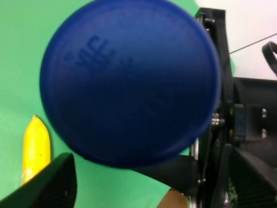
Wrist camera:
i need the depth for the spot at [261, 145]
Tell me briefly. 154 mm, roughly.
Relative to the camera, is the spot at [142, 199] farther off than the spot at [219, 163]? yes
Please report the distance between the lens and the spot at [197, 199]. Answer in a sentence. Its depth is about 177 mm.
what is distance of the spot at [220, 14] to the camera
Tell me briefly. Estimated at 180 mm.
Range to the spot at [224, 150]? Answer in a sentence. It's about 155 mm away.
Let me know the depth of the spot at [222, 41]. Tell me briefly. 173 mm or so.
